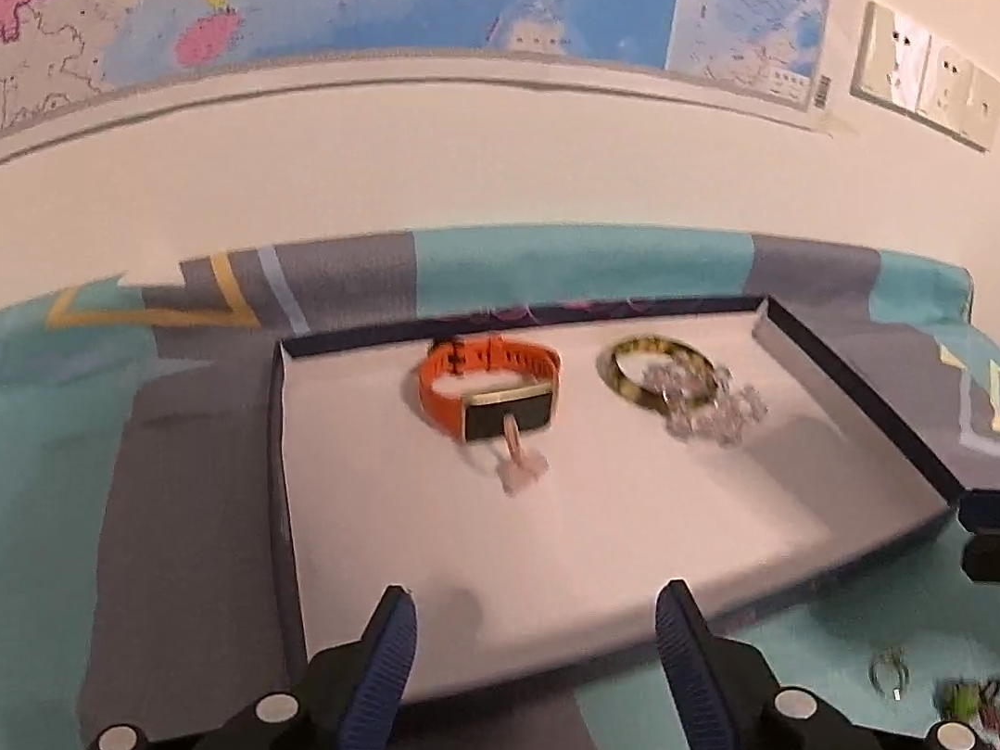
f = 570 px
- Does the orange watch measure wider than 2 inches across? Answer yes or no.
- Yes.
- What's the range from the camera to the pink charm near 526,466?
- 9.4 inches.
